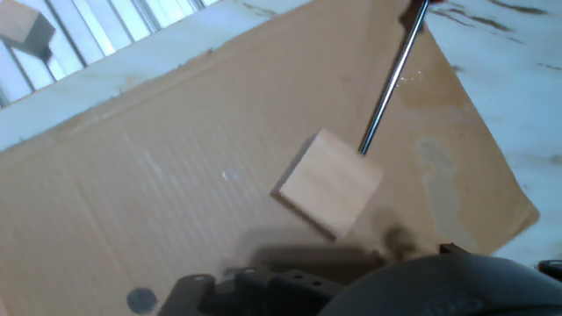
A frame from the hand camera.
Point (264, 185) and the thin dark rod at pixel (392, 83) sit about 15.5 centimeters from each other.
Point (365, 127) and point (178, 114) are 16.9 centimeters apart.
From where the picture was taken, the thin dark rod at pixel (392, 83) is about 37.6 centimeters away.
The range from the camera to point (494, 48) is 41.0 centimeters.
